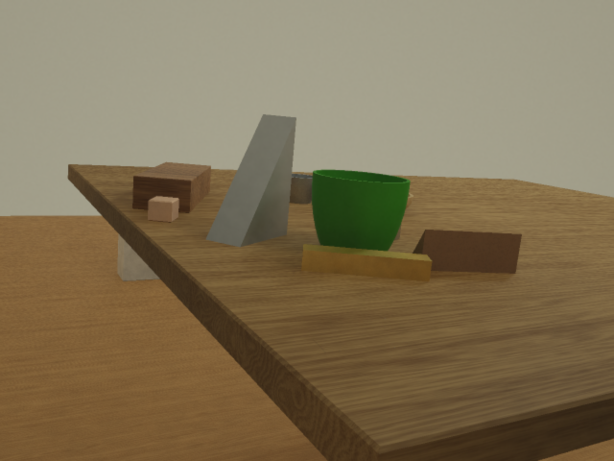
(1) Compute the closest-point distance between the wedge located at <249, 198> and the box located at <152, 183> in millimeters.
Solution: 103
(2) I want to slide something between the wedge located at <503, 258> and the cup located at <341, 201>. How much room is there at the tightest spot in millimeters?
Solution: 23
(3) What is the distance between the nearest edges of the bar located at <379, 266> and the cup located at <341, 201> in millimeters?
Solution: 27
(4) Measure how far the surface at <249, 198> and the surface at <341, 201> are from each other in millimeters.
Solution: 105
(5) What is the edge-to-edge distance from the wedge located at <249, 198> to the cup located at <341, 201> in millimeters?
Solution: 40
